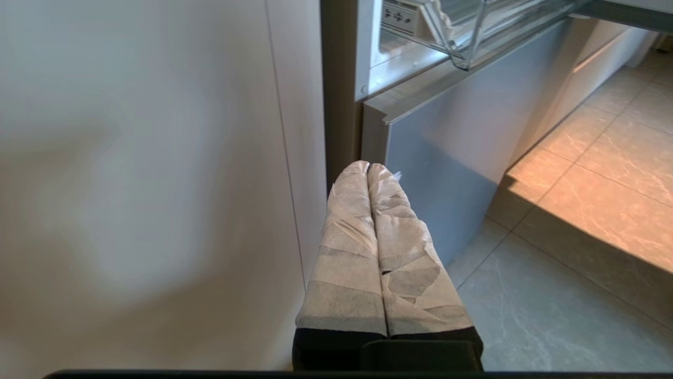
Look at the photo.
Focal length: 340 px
The distance from the camera to pixel (506, 304) comes out to 109.5 centimeters.
The actual distance between pixel (522, 224) and pixel (89, 39) is close to 140.8 centimeters.
The actual distance between pixel (254, 76) and pixel (506, 304) is close to 108.5 centimeters.
distance from pixel (305, 207) to pixel (532, 73) is roughly 56.6 centimeters
The z-distance from the camera to pixel (522, 224) is 131.0 centimeters.
In terms of distance to the camera, between pixel (532, 73) and pixel (305, 207) the larger belongs to pixel (532, 73).
The depth of pixel (89, 39) is 24.3 centimeters.
